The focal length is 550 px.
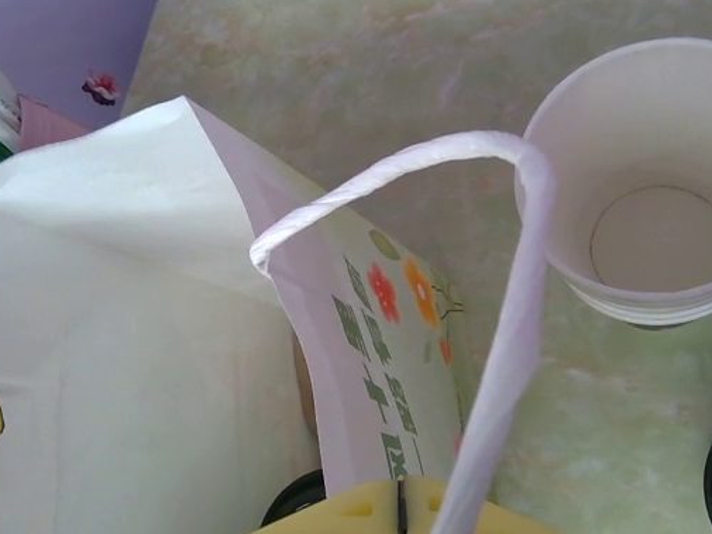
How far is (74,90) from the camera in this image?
2.173 ft

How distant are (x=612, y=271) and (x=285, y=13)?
41.9 cm

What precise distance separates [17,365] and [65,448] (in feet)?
0.126

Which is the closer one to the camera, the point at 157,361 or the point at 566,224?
the point at 566,224

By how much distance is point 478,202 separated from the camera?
39.2cm

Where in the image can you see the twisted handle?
(506, 317)

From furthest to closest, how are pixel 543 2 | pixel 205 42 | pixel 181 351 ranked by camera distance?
pixel 205 42
pixel 543 2
pixel 181 351

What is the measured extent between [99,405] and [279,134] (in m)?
0.323

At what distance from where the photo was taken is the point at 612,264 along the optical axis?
26.7cm

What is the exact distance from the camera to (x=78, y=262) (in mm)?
242

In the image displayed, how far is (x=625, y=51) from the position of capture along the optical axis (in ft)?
0.593

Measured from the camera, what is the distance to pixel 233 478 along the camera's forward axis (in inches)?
11.40

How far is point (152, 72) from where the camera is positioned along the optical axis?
0.626m

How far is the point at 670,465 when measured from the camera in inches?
11.51

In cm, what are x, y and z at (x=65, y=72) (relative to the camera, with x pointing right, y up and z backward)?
(-33.0, 22.1, -65.2)

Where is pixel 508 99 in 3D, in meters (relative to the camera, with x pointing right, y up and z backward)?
(0.112, 0.123, -0.401)

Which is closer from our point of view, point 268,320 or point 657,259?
point 657,259

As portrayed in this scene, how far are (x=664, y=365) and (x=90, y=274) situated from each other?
0.307 meters
